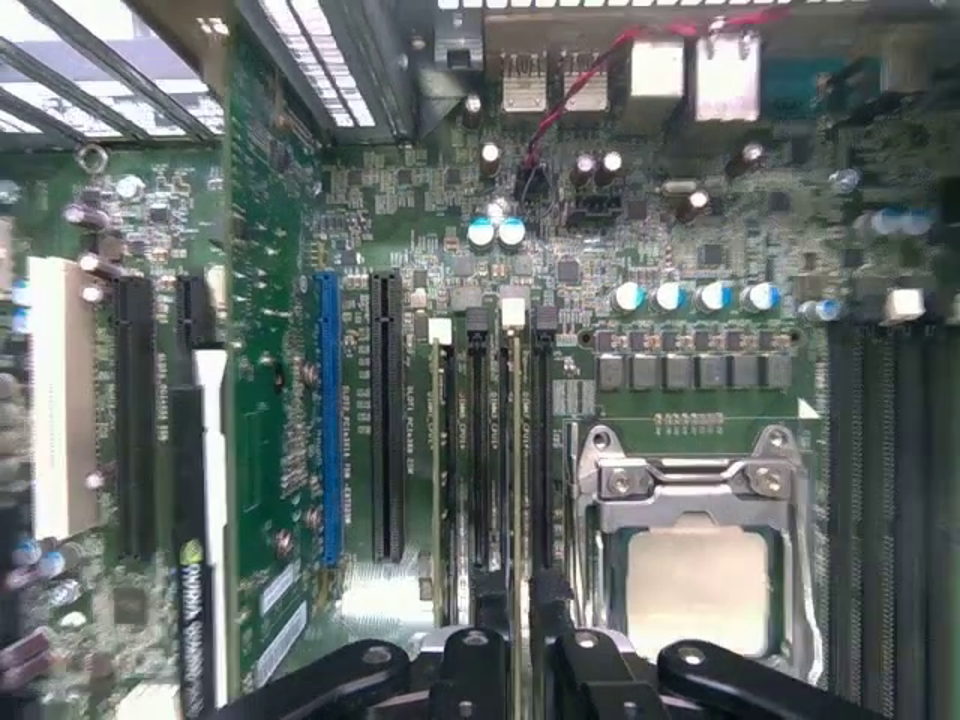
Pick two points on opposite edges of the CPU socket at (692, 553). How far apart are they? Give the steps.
Actual size ≈ 7.5 cm
Opposite edges: (572, 552), (810, 554)
Apparent size = √((810 − 572)² + (554 − 552)²) = 238 px
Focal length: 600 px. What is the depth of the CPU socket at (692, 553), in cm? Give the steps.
Depth = focal length × actual size ÷ apparent size = 600 × 7.5 ÷ 238 = 18.9 cm
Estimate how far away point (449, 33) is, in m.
0.161
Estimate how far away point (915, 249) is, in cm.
18.7
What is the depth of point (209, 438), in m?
0.122
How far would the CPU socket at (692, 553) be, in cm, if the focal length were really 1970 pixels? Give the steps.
Depth = focal length × actual size ÷ apparent size = 1970 × 7.5 ÷ 238 = 62.1 cm
